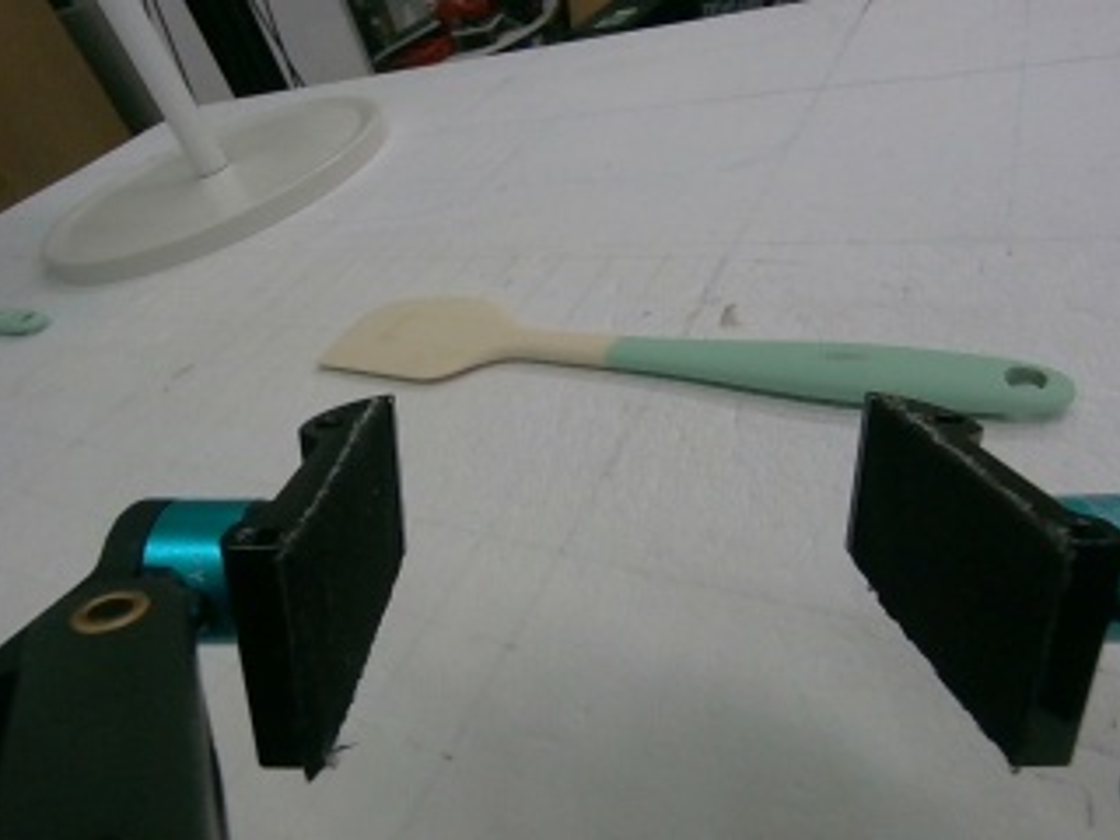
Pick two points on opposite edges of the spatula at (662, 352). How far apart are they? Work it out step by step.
Actual size: about 20.8 cm
Opposite edges: (346, 333), (1069, 378)
Apparent size = sqrt((1069 - 346)^2 + (378 - 333)^2) = 724 px
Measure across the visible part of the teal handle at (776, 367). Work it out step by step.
Actual size: about 10.5 cm
Opposite edges: (607, 353), (1071, 392)
Apparent size = sqrt((1071 - 607)^2 + (392 - 353)^2) = 466 px
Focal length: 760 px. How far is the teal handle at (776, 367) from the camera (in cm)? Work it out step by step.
Depth = focal length * actual size / apparent size = 760 * 10.5 / 466 = 17.1 cm
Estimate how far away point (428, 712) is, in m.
0.144
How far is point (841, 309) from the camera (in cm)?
20.0
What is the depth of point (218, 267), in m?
0.355
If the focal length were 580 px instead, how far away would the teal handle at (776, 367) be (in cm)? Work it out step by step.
Depth = focal length * actual size / apparent size = 580 * 10.5 / 466 = 13.1 cm
